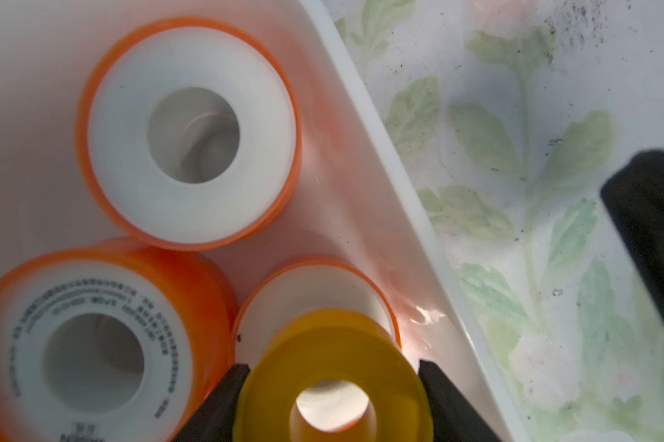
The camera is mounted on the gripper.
- Judging by the image, how wide do you think the orange tape roll located at (188, 88) is?
- 6.9 centimetres
- How far does the orange tape roll located at (188, 88) lie from the point of view of this shot?
- 9.3 centimetres
